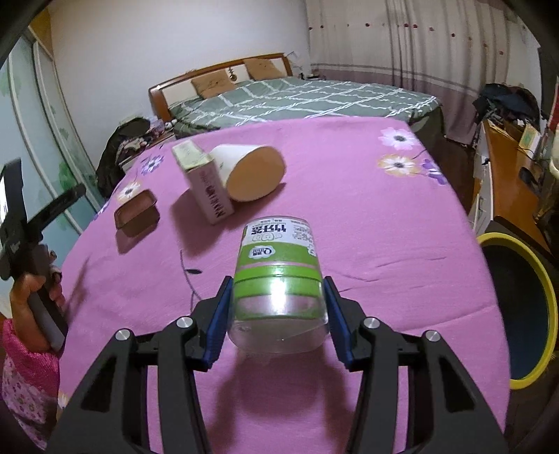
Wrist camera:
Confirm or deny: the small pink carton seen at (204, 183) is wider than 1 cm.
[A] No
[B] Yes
[B]
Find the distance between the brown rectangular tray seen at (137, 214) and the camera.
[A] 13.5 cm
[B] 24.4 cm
[B]
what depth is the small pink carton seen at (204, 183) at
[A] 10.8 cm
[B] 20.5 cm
[B]
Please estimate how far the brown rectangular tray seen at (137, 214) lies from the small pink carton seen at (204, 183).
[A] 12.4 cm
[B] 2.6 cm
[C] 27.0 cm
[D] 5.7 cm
[A]
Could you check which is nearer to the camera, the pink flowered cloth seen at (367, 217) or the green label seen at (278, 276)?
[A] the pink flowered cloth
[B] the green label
[B]
